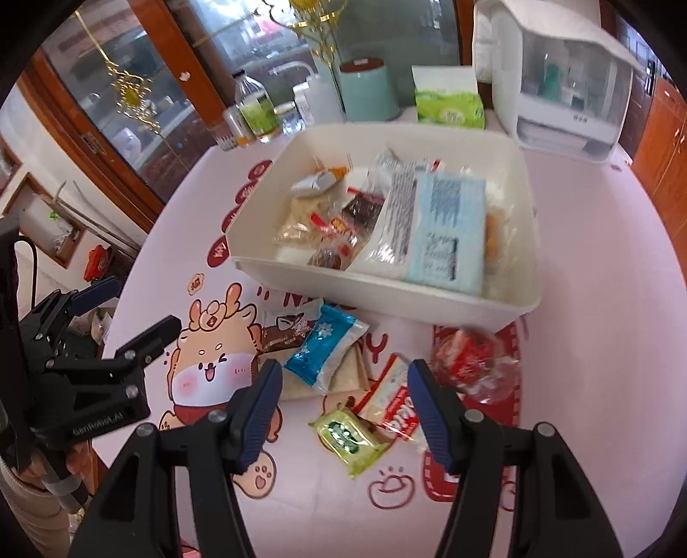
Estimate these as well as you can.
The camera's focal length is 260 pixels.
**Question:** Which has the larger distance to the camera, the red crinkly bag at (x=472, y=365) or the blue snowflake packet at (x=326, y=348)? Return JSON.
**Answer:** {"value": "blue snowflake packet"}

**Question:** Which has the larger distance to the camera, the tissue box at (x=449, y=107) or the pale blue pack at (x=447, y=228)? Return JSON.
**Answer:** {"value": "tissue box"}

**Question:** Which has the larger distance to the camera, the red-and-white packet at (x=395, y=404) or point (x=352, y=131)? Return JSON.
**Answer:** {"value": "point (x=352, y=131)"}

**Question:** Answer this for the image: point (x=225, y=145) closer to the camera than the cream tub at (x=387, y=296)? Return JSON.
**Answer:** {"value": false}

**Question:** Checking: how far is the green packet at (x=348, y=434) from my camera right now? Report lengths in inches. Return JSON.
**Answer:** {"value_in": 8.5}

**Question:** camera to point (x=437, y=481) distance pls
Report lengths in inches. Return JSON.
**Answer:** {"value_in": 7.4}

